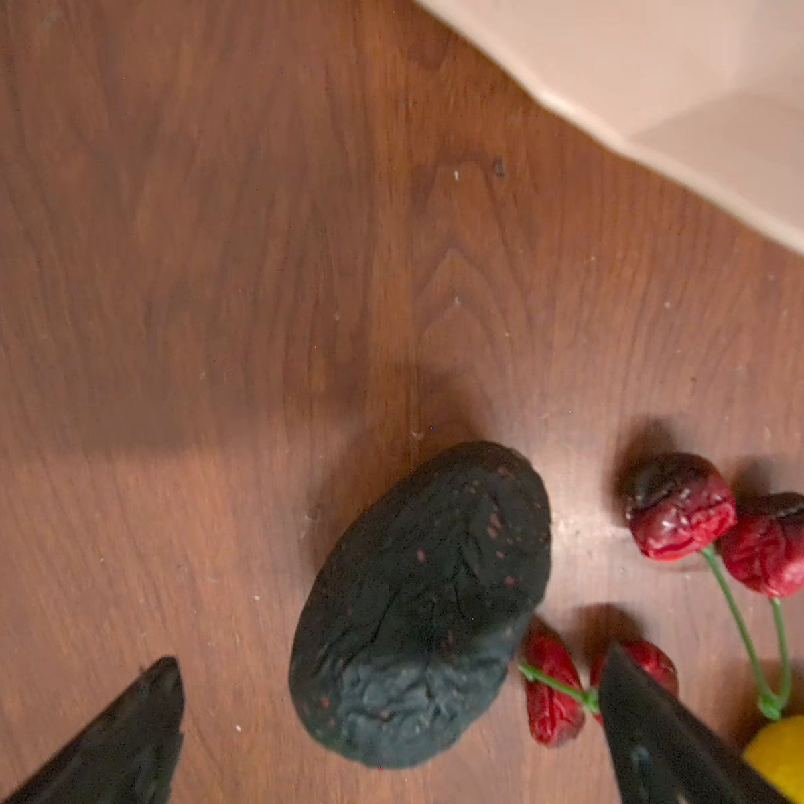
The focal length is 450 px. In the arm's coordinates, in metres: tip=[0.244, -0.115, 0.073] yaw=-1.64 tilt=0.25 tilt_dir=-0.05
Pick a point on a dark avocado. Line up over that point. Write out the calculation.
Dark avocado: at (422, 612)
Going straight down, the gripper lands at: (390, 631)
Offset right in the picture ≈ 0.008 m
Offset up in the picture ≈ 0.004 m
Picture right, in the arm's axes = (cos(yaw), sin(yaw)) = (cos(-1.64), sin(-1.64)) = (-0.069, -0.998)
Picture up, in the arm's axes = (-sin(yaw), cos(yaw)) = (0.998, -0.069)
Move = offset right × picture right + offset up × picture up = 0.008 × (-0.069, -0.998) + 0.004 × (0.998, -0.069) = (0.003, -0.008) m
Goal = tip + move = (0.244, -0.115) + (0.003, -0.008) = (0.247, -0.123) m
Length of the move = √(0.003² + (-0.008)²) = 0.009 m
Lined up before the move (within 0.02 m)? 0.009 < 0.02, so yes
